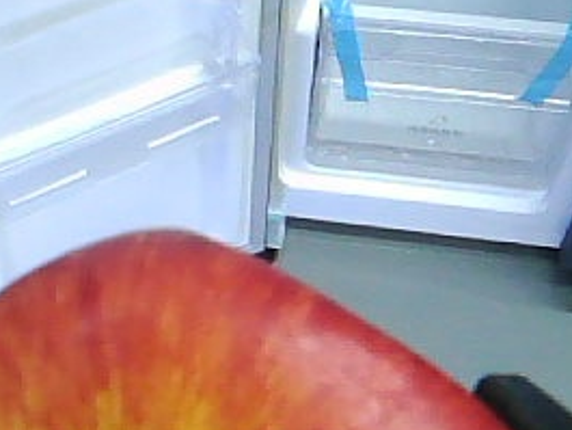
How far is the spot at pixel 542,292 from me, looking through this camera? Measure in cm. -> About 139.2 cm from the camera.
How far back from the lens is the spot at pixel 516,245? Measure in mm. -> Approximately 1433 mm.
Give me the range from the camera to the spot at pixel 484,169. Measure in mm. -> About 1363 mm.
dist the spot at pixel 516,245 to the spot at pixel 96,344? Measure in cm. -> Somewhere around 137.8 cm.
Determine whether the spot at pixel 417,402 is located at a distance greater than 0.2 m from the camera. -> No
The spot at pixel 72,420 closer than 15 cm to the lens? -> Yes
